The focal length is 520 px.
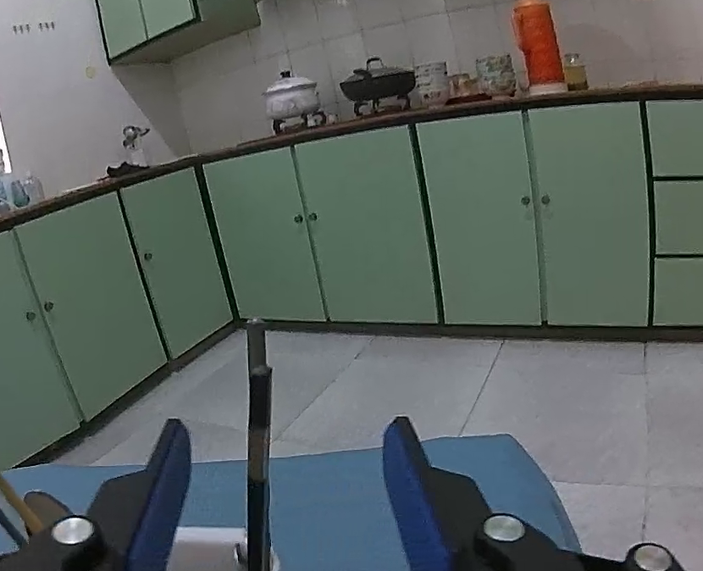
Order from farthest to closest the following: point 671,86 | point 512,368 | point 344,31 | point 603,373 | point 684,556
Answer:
1. point 344,31
2. point 512,368
3. point 603,373
4. point 671,86
5. point 684,556

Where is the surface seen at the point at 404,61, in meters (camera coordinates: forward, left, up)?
(2.067, -0.243, 0.946)

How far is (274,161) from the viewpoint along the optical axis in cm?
189.4

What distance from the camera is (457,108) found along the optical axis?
1519mm

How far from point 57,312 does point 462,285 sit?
1.336 metres

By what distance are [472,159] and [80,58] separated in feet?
6.098

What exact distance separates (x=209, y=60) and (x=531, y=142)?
70.74 inches

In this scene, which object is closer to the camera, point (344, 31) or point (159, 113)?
point (344, 31)

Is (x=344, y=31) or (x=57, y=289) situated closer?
(x=57, y=289)

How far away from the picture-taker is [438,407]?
143.6 centimetres

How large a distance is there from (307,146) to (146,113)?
1166 millimetres

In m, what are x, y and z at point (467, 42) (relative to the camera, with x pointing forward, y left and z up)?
(1.924, -0.491, 0.977)

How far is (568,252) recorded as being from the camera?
60.06 inches

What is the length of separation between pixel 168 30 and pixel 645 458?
2330 millimetres

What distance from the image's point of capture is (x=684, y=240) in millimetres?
1335

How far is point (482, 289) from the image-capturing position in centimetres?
171.5

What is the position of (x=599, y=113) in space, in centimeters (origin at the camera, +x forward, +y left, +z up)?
(133.0, -72.6, 49.0)

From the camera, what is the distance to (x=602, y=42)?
168.1 centimetres

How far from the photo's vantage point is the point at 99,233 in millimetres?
1627

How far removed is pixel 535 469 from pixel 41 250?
1.522m

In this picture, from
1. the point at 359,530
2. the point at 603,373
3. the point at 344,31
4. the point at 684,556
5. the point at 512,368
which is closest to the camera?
the point at 359,530

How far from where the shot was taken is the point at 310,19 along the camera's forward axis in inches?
85.44

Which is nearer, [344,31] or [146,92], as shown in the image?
[344,31]
